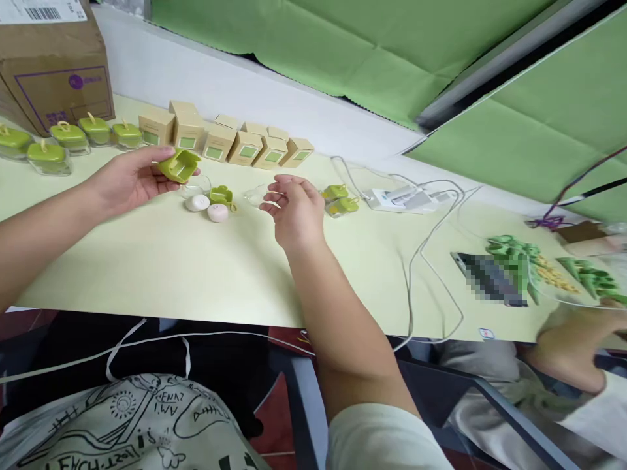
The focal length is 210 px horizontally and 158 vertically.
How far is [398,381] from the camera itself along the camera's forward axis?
318mm

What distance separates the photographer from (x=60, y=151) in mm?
179

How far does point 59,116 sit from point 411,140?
780mm

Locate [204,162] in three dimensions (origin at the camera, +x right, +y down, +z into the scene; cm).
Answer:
(-21.7, -20.9, 39.8)

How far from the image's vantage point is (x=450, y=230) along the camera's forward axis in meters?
0.79

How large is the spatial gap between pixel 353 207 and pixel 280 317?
0.33 metres

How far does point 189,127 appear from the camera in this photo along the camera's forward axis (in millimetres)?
336

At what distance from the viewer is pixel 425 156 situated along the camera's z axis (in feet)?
2.56

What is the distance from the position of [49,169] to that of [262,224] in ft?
1.18

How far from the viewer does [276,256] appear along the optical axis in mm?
372

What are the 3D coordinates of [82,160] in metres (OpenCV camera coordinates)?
(-0.363, -0.170, 0.227)

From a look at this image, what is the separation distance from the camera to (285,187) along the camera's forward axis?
0.29m

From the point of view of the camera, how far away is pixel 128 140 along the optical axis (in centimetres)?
27.4

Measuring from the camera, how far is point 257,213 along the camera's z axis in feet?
1.29

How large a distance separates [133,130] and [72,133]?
0.314 ft

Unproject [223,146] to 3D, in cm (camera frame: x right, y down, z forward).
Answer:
(-16.5, -23.4, 38.2)
